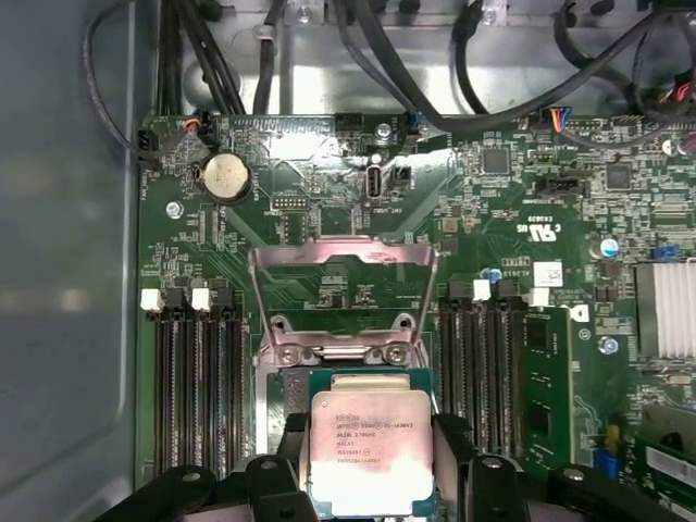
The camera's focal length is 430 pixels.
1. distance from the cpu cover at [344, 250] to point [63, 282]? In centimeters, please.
They're about 11 cm apart.
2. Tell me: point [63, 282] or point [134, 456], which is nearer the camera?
Point [63, 282] is closer to the camera.
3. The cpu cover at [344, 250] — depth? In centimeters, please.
It's about 19 cm away.
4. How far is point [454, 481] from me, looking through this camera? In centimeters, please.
I'd estimate 12 cm.
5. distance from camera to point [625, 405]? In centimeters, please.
About 19 cm from the camera.
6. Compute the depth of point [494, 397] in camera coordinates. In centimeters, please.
19 cm from the camera.
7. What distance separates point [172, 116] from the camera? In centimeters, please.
Point [172, 116] sits about 20 cm away.
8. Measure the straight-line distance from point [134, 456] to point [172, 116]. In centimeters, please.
Just about 15 cm.
